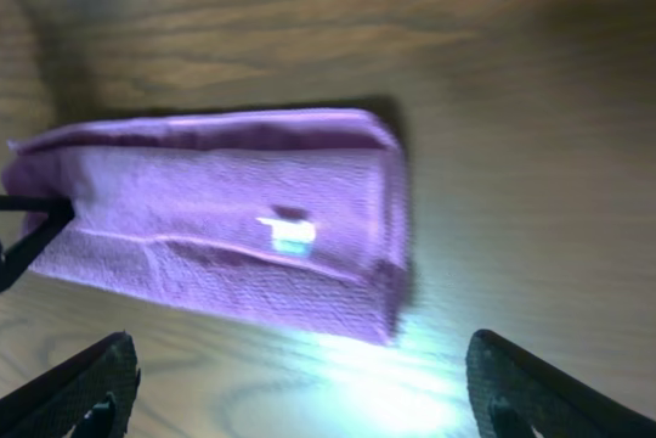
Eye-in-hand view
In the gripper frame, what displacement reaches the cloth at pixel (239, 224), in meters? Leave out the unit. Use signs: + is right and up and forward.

-0.034, -0.028, 0.135

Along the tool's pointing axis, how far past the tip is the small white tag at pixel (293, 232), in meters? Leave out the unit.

0.121

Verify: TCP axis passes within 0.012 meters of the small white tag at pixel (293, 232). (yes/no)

No

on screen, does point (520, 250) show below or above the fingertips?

Above

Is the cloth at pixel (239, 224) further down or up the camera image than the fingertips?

Up

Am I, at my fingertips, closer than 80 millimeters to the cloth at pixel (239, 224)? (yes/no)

No

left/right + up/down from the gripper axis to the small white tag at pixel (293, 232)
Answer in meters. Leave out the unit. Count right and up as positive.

-0.002, -0.026

